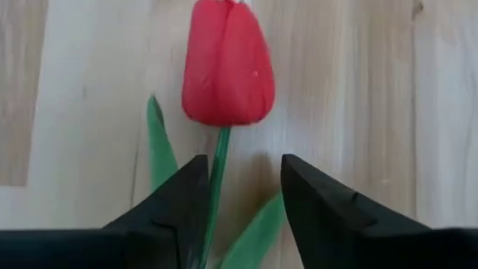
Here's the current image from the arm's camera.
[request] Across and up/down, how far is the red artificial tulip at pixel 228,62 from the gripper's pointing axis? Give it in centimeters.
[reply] left: 0.7cm / up: 3.8cm
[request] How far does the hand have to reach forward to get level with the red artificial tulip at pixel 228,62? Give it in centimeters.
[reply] 0.5cm
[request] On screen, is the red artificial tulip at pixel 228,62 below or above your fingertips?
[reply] above
